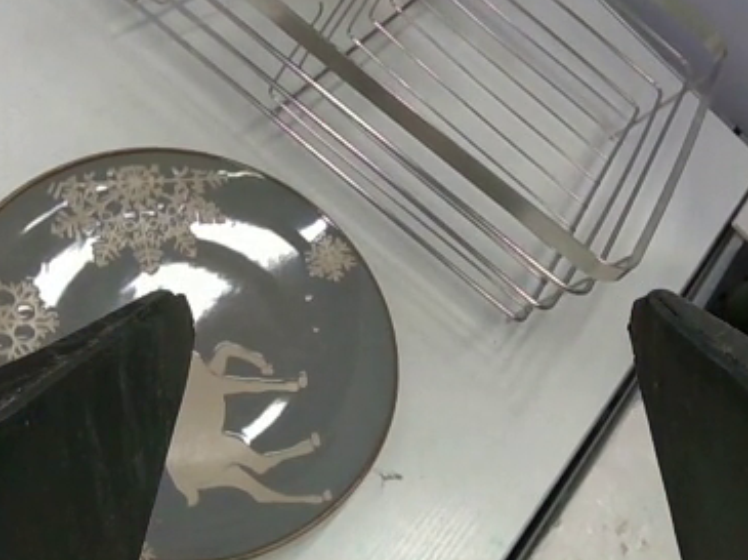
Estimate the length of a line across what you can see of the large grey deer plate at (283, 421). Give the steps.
Physical size ≈ 20.9 cm
Opposite edges: (13, 195), (348, 490)
Size in the image = sqrt((348 - 13)^2 + (490 - 195)^2) = 446 px
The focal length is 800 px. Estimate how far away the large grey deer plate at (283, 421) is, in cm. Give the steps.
Distance from the camera = focal length * physical size / size in the image = 800 * 20.9 / 446 = 37.5 cm
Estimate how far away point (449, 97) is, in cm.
60.0
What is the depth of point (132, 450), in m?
0.120
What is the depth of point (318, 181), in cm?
49.5
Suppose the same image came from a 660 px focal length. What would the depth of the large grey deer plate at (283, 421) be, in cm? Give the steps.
Distance from the camera = focal length * physical size / size in the image = 660 * 20.9 / 446 = 30.9 cm
